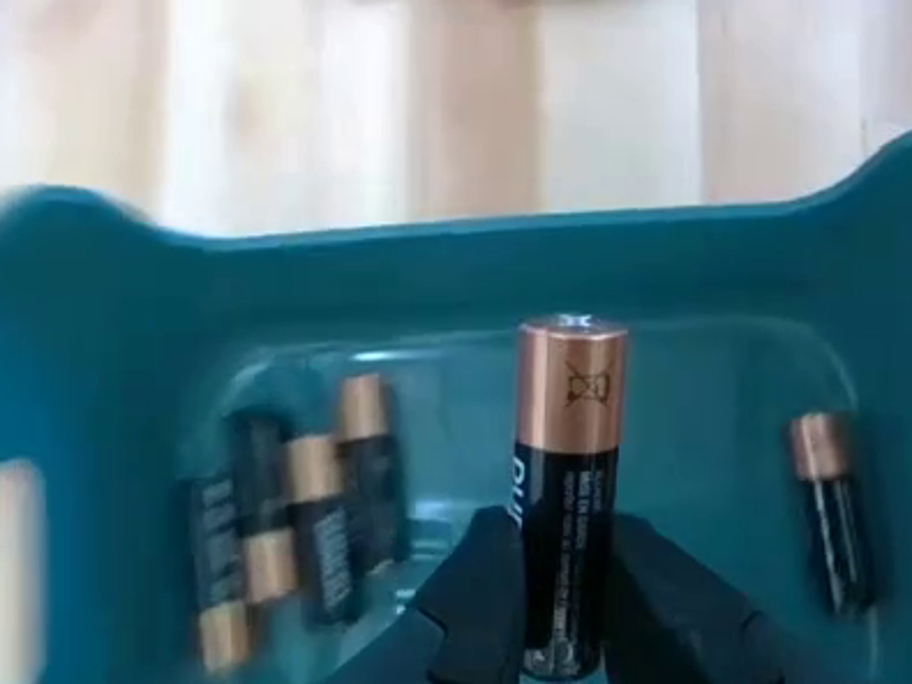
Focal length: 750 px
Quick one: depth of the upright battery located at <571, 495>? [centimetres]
9.4 centimetres or so.

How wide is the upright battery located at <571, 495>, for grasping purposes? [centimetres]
Just about 1.3 centimetres.

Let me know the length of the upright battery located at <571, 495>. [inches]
It's about 1.9 inches long.

